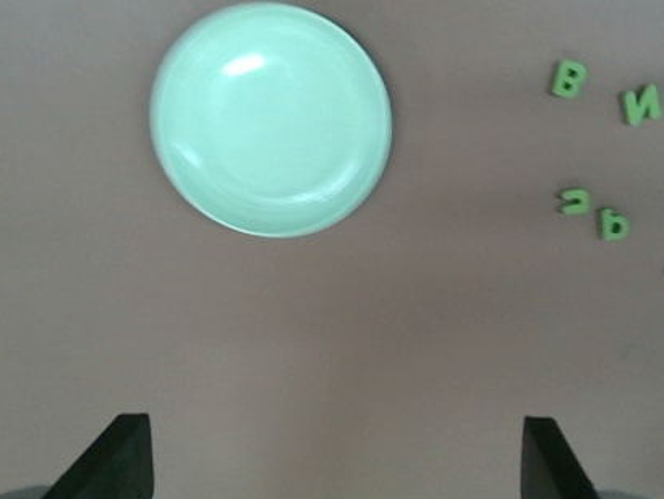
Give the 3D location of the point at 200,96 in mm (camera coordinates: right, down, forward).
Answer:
(-114, -134, 550)

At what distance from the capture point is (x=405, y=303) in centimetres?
62.4

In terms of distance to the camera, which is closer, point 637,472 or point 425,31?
point 425,31

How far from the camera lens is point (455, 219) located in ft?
1.950

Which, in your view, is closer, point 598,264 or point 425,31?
point 425,31

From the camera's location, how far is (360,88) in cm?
54.4

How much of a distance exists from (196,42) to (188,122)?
2.76 inches

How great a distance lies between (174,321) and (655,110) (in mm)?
499

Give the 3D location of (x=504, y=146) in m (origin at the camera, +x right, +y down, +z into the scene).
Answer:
(0.161, -0.096, 0.572)

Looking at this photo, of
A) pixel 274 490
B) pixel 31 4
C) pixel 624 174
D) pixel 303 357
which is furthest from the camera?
pixel 274 490

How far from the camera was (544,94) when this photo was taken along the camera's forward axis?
0.556 meters

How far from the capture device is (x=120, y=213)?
0.591 meters

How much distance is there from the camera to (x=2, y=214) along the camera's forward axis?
0.591 meters

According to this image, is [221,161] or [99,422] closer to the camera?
[221,161]

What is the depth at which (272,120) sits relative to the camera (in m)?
0.559

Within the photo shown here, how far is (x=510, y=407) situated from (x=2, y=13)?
608 mm

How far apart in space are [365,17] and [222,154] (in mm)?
175

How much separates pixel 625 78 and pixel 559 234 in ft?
0.518

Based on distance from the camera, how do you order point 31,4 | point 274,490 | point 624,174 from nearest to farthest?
point 31,4 < point 624,174 < point 274,490

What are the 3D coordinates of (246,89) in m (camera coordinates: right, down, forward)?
(-0.074, -0.140, 0.550)

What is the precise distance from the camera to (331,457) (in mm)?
682

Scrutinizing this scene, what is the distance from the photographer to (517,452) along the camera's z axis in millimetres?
686

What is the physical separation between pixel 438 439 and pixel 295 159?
0.338 metres
